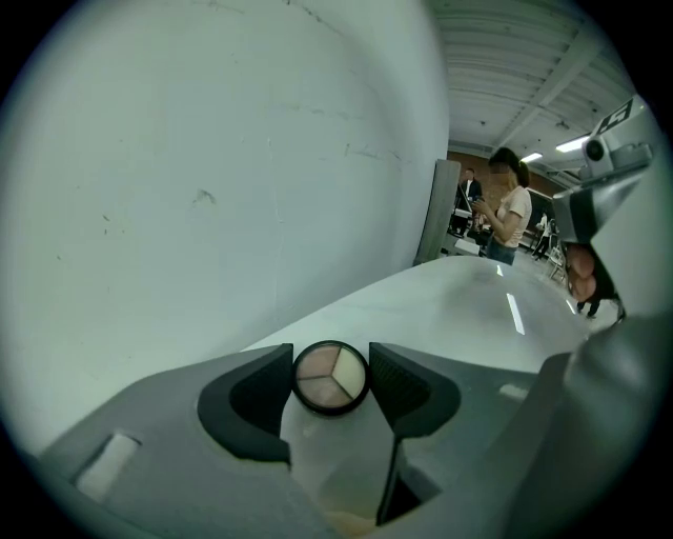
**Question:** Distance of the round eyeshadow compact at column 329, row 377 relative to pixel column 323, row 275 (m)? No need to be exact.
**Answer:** 0.13 m

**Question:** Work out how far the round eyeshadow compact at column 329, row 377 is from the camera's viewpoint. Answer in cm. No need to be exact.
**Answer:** 8 cm

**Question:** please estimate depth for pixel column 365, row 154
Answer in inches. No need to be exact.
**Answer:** 8 in

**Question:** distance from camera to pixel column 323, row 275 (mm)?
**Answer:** 206 mm

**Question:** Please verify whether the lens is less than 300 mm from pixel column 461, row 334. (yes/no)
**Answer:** yes

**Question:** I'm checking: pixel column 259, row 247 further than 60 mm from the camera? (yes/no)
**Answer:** yes

